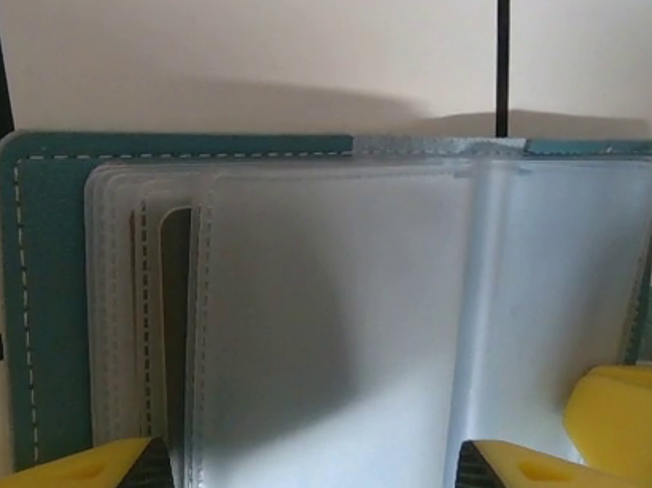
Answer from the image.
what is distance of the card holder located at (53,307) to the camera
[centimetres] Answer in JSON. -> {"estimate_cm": 8.9}
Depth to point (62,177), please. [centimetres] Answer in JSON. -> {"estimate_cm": 8.7}
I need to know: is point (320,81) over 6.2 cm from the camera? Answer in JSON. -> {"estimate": true}
